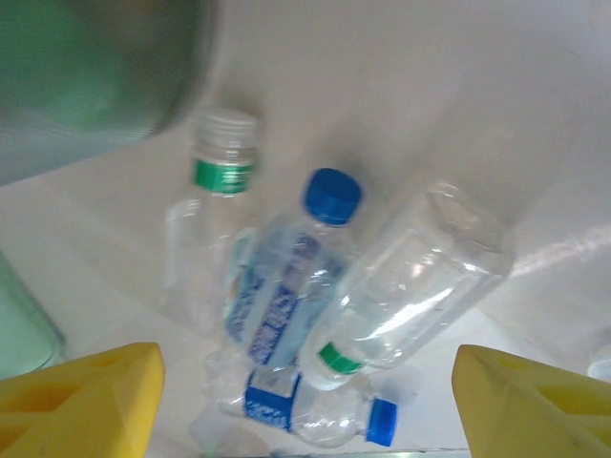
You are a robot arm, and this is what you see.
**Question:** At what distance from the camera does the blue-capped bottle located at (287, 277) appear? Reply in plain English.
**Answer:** Depth: 22.2 centimetres.

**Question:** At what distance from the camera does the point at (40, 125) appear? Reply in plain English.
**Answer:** Depth: 17.7 centimetres.

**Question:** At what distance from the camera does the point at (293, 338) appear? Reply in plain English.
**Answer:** Depth: 24.6 centimetres.

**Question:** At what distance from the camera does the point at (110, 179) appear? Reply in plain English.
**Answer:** Depth: 36.9 centimetres.

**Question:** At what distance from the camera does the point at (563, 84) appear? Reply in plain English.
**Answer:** Depth: 16.6 centimetres.

